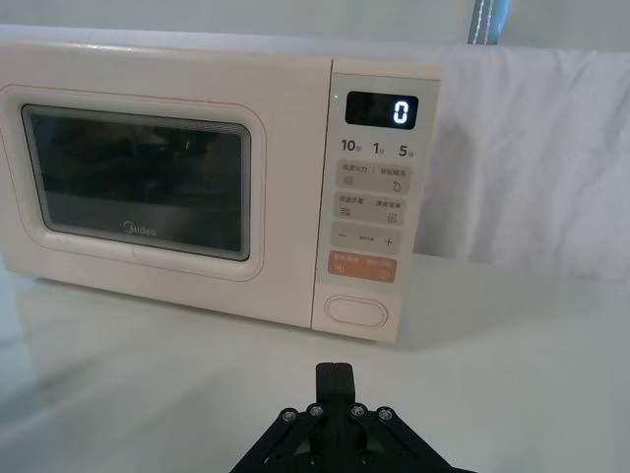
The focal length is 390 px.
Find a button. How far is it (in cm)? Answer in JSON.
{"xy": [356, 311], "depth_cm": 35.8}
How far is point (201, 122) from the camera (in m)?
0.32
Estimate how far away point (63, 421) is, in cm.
27.6
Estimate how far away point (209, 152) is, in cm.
33.4
